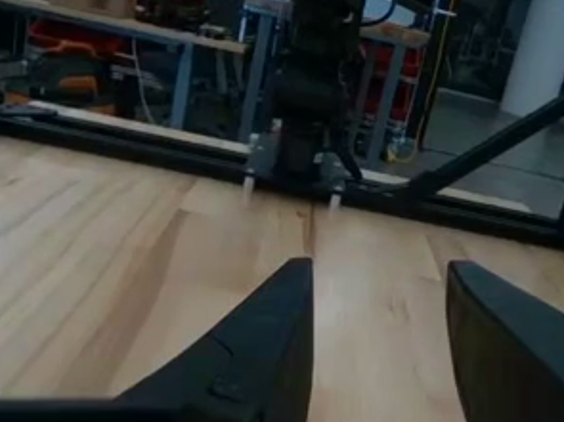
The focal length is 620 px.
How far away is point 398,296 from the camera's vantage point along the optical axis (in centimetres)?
56.3

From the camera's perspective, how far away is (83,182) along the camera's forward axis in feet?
2.238

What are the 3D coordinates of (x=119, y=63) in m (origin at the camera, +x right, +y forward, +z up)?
(-0.828, 3.238, 0.759)

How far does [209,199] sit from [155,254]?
6.29 inches

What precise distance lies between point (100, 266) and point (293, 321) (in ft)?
1.523

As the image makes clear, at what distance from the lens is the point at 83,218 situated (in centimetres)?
59.5

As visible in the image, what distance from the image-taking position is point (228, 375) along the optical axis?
0.216 feet

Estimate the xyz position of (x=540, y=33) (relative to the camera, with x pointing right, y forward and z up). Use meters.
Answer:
(2.187, 5.005, 1.507)

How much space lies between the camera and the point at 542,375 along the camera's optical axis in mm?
70

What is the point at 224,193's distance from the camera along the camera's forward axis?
0.725 metres

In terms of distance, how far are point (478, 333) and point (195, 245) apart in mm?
509

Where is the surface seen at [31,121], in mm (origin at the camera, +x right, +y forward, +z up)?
(-306, 786, 111)

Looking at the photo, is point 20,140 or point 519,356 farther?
point 20,140

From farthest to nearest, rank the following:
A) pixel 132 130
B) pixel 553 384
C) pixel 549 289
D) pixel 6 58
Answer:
pixel 6 58, pixel 132 130, pixel 549 289, pixel 553 384

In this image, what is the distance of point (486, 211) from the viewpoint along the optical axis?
81.1cm

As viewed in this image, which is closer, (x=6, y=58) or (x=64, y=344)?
(x=64, y=344)

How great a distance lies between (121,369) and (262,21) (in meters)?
2.446

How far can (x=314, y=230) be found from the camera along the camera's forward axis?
676 millimetres

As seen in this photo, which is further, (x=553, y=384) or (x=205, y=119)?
(x=205, y=119)

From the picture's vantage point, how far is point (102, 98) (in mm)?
2778

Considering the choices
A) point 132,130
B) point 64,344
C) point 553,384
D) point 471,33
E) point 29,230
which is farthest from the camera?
point 471,33

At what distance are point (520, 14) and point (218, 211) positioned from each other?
5058mm

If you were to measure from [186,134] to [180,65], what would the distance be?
219.1 centimetres
